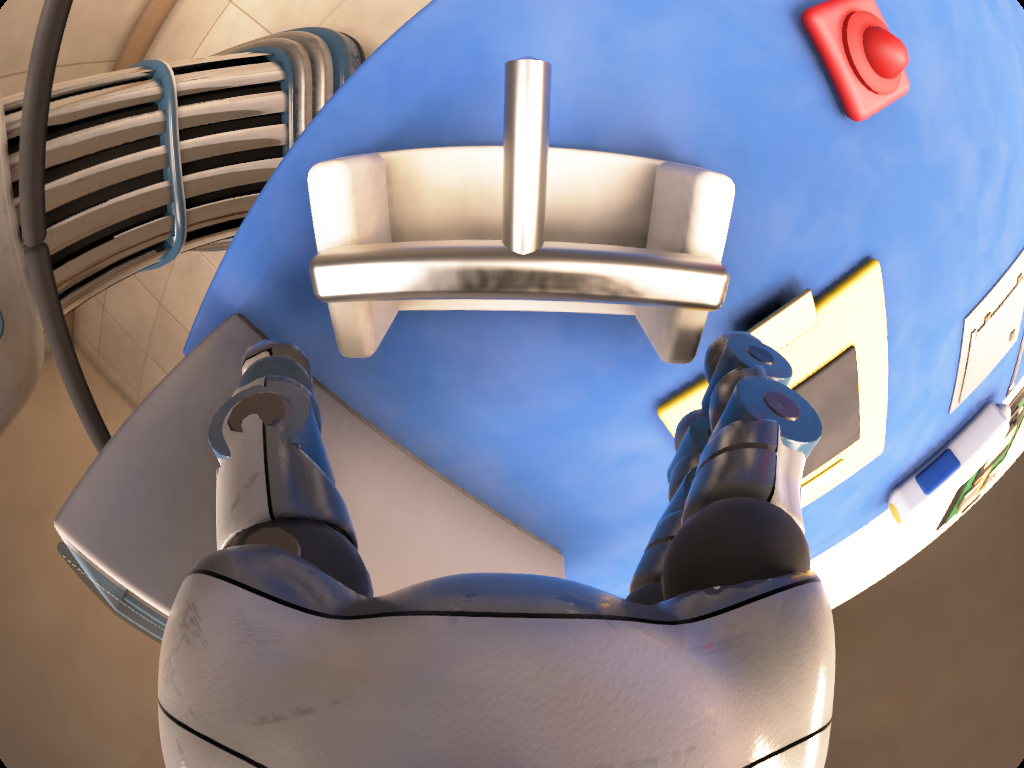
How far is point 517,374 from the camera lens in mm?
162

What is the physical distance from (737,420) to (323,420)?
0.508 feet

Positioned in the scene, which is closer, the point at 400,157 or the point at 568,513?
the point at 400,157

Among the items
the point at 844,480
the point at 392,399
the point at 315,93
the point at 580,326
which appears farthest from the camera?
the point at 315,93

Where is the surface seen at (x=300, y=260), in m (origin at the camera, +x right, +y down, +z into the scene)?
(-0.083, -0.049, 0.130)

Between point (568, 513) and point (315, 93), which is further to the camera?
point (315, 93)

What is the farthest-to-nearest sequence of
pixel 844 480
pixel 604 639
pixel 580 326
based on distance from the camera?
pixel 844 480 > pixel 580 326 > pixel 604 639

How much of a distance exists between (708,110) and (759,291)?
78 millimetres

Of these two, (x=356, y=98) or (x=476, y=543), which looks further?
(x=476, y=543)

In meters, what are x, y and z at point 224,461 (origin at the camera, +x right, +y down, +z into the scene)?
(-0.059, 0.016, 0.062)

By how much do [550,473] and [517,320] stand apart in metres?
0.092

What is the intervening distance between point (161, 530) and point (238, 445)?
0.059 meters

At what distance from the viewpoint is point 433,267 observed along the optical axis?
0.085 m

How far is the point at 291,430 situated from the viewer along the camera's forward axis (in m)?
0.070

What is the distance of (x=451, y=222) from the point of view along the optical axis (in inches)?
4.70

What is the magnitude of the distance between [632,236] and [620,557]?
0.233 meters

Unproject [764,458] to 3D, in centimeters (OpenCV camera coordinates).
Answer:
(4.3, 1.3, 5.5)

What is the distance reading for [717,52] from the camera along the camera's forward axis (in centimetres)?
8.2

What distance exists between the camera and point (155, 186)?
10.79 inches

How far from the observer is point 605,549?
9.92 inches

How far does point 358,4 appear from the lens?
47.7 cm

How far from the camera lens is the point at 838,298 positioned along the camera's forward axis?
126 millimetres

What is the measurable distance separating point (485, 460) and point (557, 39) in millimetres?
186
